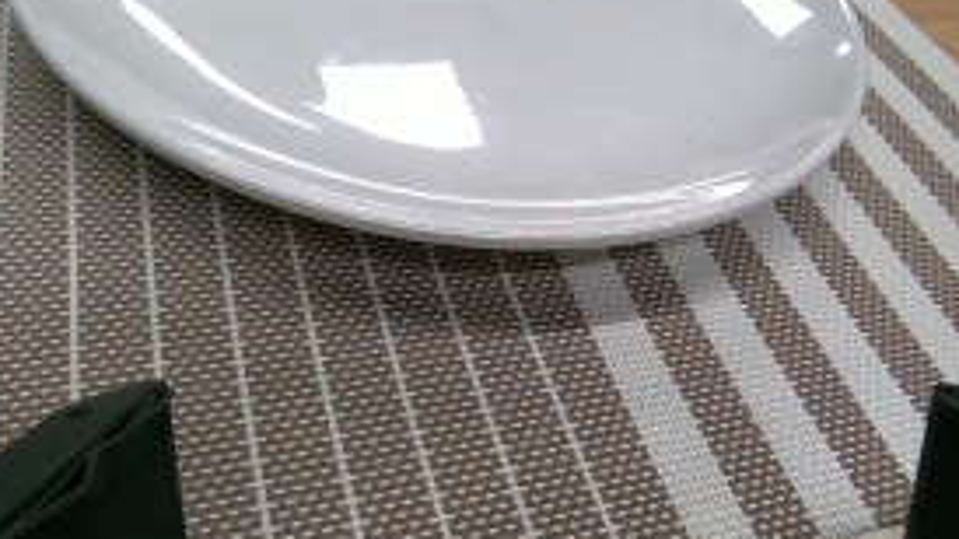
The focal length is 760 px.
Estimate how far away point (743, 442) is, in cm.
13.3
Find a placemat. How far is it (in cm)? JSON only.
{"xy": [540, 453], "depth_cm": 12.6}
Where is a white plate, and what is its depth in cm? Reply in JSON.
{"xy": [505, 96], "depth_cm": 17.8}
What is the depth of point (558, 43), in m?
0.194
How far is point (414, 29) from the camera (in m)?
0.185
